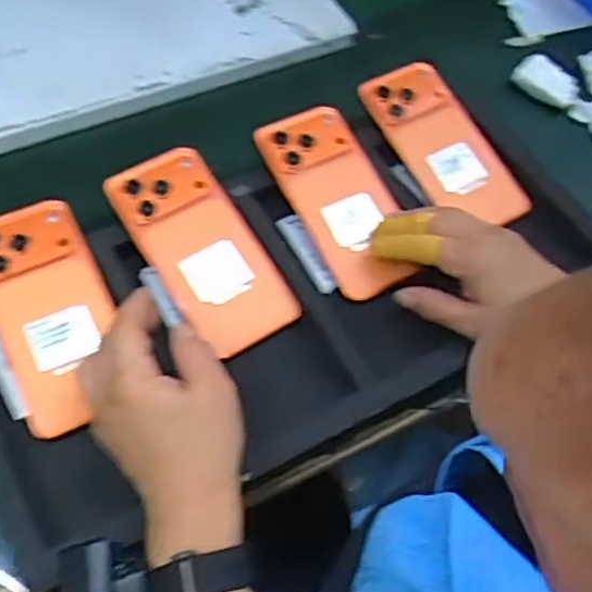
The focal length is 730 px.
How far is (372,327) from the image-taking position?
21.03 inches

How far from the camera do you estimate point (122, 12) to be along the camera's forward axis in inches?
27.42

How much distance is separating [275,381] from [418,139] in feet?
0.837

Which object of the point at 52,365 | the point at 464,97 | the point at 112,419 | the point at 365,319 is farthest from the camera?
the point at 464,97

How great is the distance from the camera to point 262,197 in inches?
22.87

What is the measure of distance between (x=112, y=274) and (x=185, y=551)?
0.743 ft

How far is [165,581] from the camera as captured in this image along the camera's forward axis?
383mm

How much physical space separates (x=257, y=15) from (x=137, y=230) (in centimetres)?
29.3

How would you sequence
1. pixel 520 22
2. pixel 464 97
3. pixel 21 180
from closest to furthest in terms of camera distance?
pixel 21 180 → pixel 464 97 → pixel 520 22

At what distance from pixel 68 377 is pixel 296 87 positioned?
14.07 inches

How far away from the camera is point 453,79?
673 mm

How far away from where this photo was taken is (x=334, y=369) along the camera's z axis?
1.692 ft

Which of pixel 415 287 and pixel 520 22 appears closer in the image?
pixel 415 287

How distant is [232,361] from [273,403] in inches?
1.77

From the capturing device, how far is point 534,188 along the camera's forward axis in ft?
2.040

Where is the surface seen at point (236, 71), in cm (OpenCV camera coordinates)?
(-5.6, -21.1, 67.5)

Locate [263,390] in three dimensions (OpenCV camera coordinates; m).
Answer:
(-0.022, 0.064, 0.496)

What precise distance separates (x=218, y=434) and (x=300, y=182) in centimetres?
24.3

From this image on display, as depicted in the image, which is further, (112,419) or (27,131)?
(27,131)

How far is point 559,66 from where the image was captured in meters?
0.720

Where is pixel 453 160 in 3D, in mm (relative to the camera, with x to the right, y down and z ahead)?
(131, -113, 608)

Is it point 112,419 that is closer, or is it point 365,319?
point 112,419

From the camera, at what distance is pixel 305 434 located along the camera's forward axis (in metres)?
0.475
